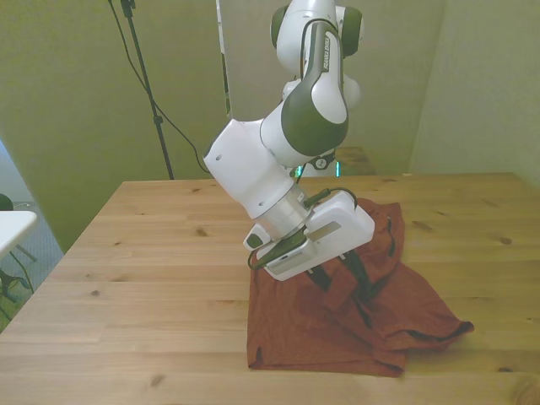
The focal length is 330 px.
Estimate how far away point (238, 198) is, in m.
0.482
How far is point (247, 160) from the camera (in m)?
0.457
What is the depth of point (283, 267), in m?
0.555
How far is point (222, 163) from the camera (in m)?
0.458
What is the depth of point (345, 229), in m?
0.469
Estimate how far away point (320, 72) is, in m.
0.476
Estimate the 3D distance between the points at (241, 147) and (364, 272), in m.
0.270
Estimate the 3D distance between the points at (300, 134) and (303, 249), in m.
0.180
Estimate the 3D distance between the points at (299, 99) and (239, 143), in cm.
10.0
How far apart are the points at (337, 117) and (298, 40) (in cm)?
18.6
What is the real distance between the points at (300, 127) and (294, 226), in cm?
13.8
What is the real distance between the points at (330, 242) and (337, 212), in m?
0.057
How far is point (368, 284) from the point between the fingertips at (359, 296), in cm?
4.3
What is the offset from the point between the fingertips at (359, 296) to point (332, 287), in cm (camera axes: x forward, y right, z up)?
0.4, -4.4, 1.4
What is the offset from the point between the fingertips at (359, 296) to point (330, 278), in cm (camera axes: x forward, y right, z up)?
1.1, -4.7, 2.8
